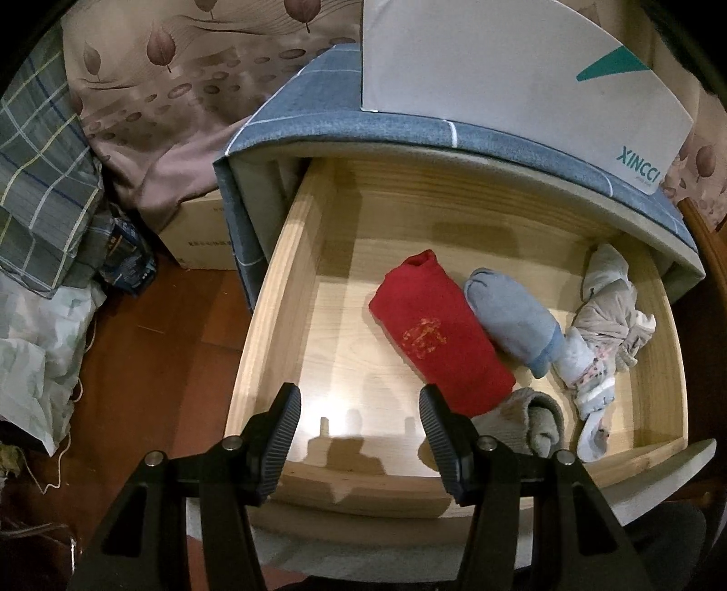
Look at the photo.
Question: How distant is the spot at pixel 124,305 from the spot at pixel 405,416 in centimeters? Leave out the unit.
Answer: 81.5

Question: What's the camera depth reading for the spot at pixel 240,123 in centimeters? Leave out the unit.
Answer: 40.0

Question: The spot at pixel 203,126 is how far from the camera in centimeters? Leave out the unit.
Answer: 40.4

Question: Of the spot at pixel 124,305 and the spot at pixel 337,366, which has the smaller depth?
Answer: spot at pixel 337,366

